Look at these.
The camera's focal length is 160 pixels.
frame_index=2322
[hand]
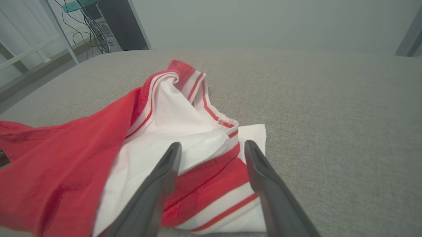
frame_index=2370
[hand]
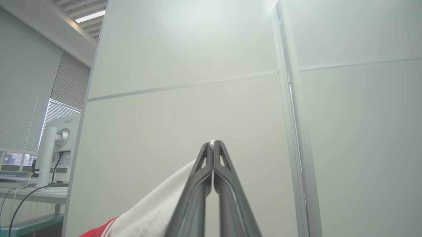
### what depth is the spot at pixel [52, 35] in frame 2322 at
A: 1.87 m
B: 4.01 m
A

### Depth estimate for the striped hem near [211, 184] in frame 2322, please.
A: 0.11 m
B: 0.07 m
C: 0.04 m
A

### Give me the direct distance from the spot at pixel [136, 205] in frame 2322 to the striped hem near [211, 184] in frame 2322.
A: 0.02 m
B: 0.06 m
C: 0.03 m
B

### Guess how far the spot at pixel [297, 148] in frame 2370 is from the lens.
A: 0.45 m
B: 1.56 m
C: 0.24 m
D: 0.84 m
A

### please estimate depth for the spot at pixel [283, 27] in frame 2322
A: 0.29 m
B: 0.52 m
B

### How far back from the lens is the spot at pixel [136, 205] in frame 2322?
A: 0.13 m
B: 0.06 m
B

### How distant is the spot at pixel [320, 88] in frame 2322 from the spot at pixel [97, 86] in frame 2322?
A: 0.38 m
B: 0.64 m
A

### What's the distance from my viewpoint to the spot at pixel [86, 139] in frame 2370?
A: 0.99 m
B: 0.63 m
B

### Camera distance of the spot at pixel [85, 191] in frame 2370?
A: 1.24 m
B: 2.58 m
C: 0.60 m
C

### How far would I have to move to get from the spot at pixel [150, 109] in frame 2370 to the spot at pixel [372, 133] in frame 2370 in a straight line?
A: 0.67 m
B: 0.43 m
A

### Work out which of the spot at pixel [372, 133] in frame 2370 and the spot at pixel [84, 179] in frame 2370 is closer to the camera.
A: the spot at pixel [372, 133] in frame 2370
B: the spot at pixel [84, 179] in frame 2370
A

